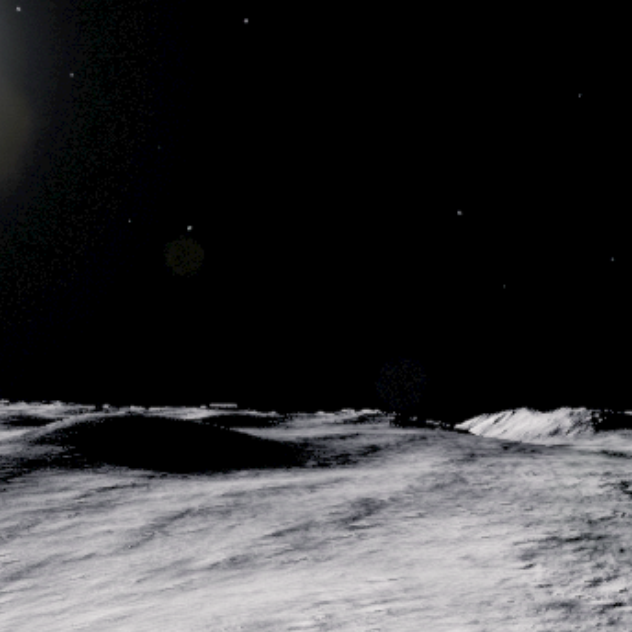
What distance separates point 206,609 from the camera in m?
28.6

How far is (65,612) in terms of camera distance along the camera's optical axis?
3096cm

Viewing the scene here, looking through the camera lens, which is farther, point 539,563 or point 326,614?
point 539,563

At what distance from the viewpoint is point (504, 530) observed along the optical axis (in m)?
46.7

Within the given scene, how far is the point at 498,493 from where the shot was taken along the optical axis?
6509cm

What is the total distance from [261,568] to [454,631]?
18.0 meters

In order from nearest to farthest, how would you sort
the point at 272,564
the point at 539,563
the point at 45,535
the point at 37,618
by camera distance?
the point at 37,618, the point at 539,563, the point at 272,564, the point at 45,535

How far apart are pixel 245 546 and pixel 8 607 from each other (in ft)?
53.9

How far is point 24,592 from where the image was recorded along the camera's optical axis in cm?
3647

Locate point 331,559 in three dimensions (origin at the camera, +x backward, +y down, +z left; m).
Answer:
(-38.37, 16.02, -0.84)

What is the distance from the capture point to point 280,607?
2773 cm

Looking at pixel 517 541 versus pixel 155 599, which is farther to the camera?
pixel 517 541

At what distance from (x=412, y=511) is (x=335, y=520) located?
25.9 feet

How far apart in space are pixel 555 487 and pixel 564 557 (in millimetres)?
33941

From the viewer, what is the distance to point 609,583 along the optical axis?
30.2 m

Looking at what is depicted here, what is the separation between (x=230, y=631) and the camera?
24.3 meters

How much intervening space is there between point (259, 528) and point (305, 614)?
991 inches

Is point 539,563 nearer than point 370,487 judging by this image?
Yes

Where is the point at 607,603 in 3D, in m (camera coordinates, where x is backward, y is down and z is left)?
(-25.77, 12.27, -12.15)

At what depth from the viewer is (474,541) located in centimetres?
4291

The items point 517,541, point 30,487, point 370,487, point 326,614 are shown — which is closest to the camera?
point 326,614

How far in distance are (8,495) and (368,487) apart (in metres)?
45.2

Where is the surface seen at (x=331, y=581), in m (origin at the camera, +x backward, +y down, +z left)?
(-32.59, 14.82, -0.72)
